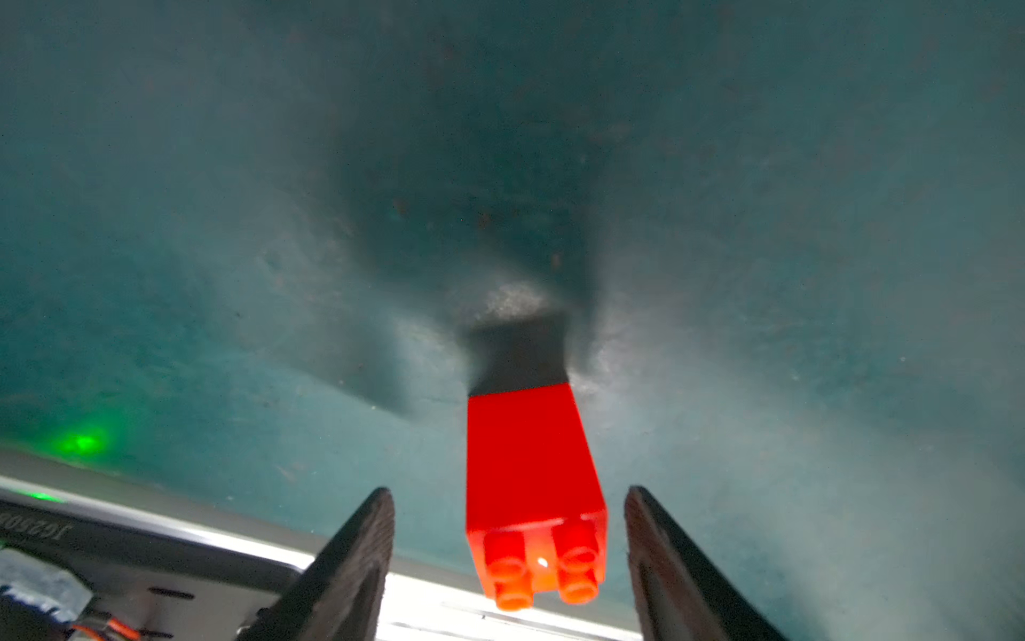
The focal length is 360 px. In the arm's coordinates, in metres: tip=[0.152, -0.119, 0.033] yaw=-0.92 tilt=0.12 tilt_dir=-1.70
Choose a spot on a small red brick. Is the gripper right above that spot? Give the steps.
Small red brick: at (533, 489)
Spot straight below the gripper: (508, 515)
Error right in the picture ≈ 0.006 m
Error up in the picture ≈ 0.014 m
Picture right, in the arm's axes = (cos(yaw), sin(yaw)) = (cos(-0.92), sin(-0.92)) = (0.606, -0.796)
Picture up, in the arm's axes = (-sin(yaw), cos(yaw)) = (0.796, 0.606)
Move = error right × picture right + error up × picture up = 0.006 × (0.606, -0.796) + 0.014 × (0.796, 0.606) = (0.015, 0.004) m
Target = tip + move = (0.152, -0.119) + (0.015, 0.004) = (0.167, -0.115) m
Distance to move = √(0.015² + 0.004²) = 0.016 m
Lined up (within 0.02 m)? 0.016 < 0.02, so yes
